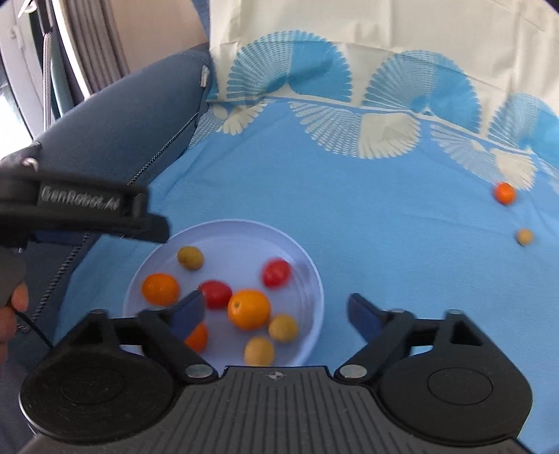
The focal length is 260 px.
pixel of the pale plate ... (310, 275)
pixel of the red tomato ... (275, 272)
